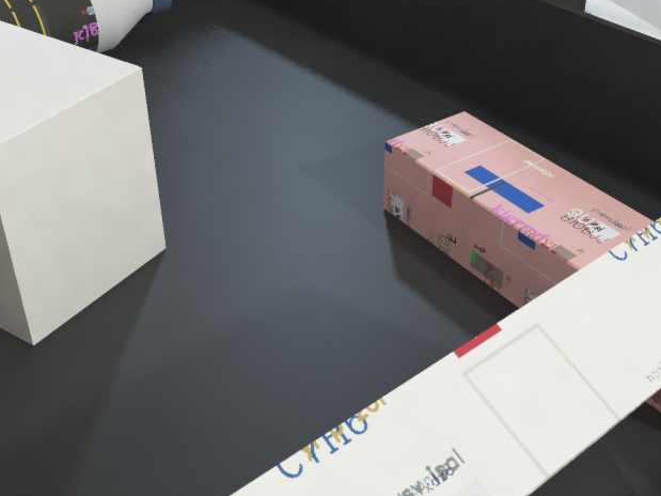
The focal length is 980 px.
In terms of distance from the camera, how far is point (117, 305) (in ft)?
1.362

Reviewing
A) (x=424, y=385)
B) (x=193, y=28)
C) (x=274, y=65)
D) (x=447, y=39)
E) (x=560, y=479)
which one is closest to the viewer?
(x=424, y=385)

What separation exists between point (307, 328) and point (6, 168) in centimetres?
13.3

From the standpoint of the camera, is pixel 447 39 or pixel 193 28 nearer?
pixel 447 39

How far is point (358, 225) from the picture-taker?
0.461 metres

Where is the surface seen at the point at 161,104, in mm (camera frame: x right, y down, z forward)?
(-96, -82, 559)

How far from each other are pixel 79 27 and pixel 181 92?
7.1cm

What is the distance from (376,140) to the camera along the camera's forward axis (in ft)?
1.719

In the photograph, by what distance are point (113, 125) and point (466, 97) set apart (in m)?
0.240

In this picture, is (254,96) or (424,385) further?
(254,96)

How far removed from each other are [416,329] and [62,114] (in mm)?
163

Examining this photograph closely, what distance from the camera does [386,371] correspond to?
381 mm

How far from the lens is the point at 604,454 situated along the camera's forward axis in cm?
34.6

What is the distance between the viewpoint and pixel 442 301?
1.361 ft

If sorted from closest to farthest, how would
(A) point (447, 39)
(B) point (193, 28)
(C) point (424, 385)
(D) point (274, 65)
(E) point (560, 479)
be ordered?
(C) point (424, 385) → (E) point (560, 479) → (A) point (447, 39) → (D) point (274, 65) → (B) point (193, 28)

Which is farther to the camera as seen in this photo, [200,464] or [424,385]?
[200,464]

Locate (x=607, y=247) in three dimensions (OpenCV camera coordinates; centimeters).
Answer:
(10.8, 0.0, 38.1)

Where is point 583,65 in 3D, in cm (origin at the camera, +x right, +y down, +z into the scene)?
(12.6, -9.1, 48.8)

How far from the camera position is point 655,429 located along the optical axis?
0.356m

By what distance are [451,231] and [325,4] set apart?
0.253 m

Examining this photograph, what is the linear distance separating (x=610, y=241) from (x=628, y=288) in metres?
0.121

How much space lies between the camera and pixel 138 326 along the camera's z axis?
0.404 metres

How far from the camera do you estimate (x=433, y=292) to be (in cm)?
42.0
